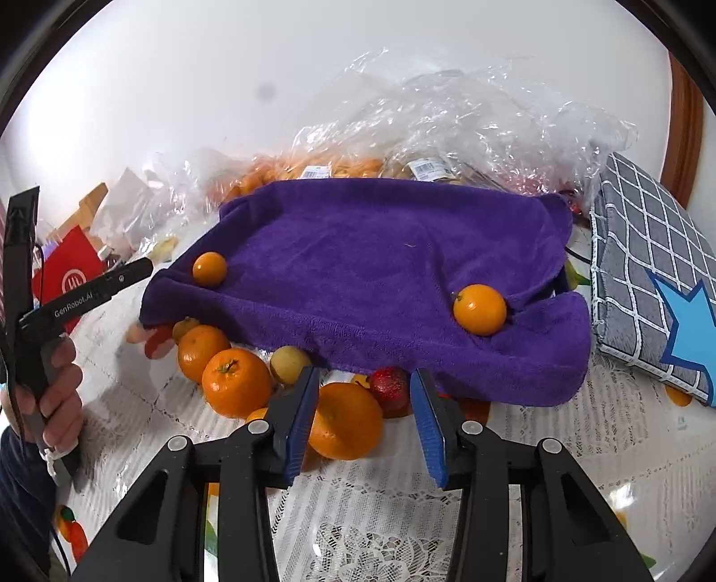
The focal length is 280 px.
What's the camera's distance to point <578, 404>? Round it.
about 12 centimetres
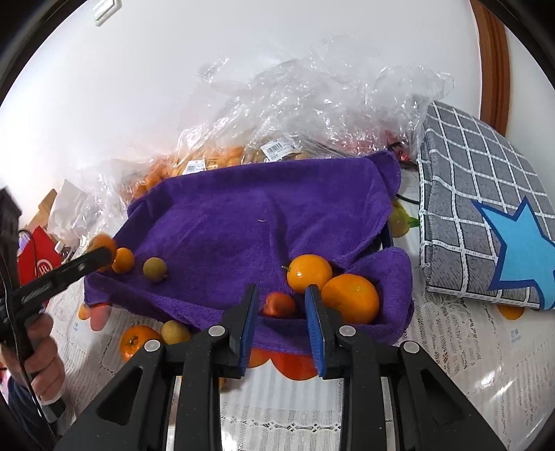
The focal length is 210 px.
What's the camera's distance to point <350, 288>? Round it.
about 13 centimetres
